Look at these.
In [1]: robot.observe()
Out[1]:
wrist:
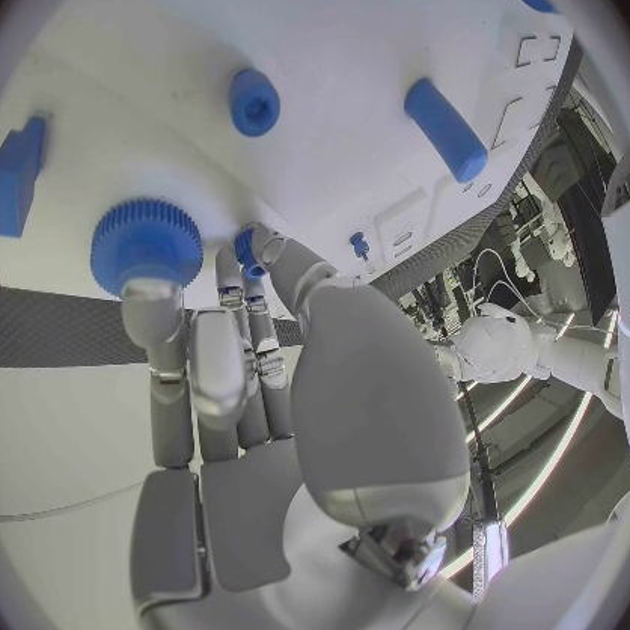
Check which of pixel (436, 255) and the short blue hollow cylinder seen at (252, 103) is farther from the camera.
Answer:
pixel (436, 255)
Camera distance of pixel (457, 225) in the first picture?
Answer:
26.5 cm
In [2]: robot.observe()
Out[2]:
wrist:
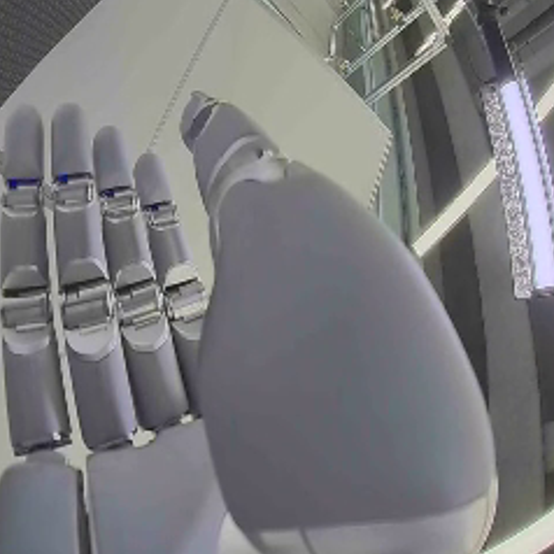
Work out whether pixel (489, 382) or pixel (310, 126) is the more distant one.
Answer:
pixel (489, 382)
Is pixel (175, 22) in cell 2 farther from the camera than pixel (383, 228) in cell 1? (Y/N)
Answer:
Y
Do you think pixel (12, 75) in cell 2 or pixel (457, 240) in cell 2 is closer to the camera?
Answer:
pixel (12, 75) in cell 2
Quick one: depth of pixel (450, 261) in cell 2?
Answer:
247.8 cm
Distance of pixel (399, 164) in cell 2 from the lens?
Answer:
286.7 cm
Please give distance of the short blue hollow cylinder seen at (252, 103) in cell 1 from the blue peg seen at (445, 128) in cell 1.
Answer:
7.0 cm
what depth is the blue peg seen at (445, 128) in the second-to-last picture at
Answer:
5.8 cm
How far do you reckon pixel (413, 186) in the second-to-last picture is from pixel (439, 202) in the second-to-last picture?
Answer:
5.6 cm
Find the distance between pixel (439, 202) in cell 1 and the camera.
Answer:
18.0 cm
